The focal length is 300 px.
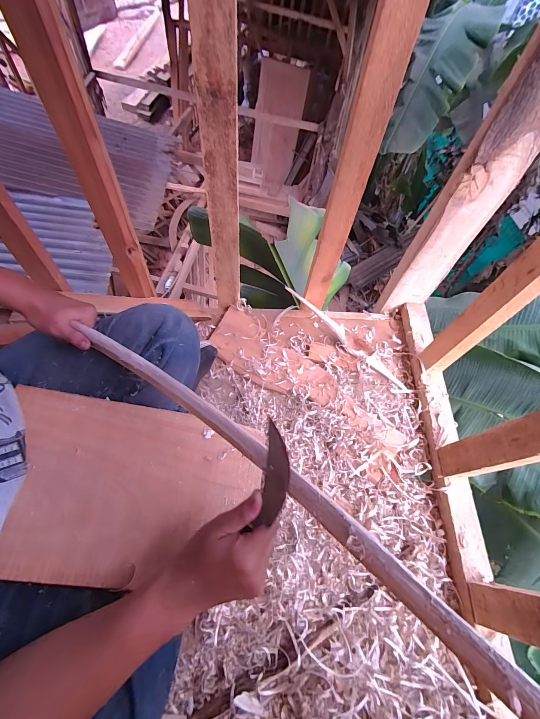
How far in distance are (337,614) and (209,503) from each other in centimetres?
27.6

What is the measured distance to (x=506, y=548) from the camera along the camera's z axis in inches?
56.42

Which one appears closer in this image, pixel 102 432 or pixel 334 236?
pixel 102 432

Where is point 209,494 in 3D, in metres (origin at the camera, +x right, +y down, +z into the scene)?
(-0.077, 0.170, 0.383)

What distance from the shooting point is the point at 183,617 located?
0.908ft

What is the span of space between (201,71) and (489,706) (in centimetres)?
88.4

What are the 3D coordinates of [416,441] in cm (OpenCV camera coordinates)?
(27.6, 15.5, 57.5)

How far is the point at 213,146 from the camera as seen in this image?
1.418 feet

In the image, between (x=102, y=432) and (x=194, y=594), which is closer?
(x=194, y=594)

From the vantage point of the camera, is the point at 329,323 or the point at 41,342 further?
the point at 329,323

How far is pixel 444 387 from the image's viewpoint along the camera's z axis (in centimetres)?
61.9

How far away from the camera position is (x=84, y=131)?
43.5cm

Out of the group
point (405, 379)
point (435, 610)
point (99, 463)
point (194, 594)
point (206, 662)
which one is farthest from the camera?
point (405, 379)

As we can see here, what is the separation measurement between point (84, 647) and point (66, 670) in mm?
16

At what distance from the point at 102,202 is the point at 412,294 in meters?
0.661

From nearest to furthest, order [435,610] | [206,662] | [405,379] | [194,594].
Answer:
[435,610] < [194,594] < [206,662] < [405,379]

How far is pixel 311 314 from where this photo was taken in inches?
28.94

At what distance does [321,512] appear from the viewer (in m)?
0.248

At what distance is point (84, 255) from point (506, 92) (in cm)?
208.1

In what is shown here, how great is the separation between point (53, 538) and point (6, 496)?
0.223ft

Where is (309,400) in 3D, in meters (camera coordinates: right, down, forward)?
(0.081, 0.085, 0.623)

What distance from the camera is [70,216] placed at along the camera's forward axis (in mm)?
2067

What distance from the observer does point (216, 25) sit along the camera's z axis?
0.330 metres
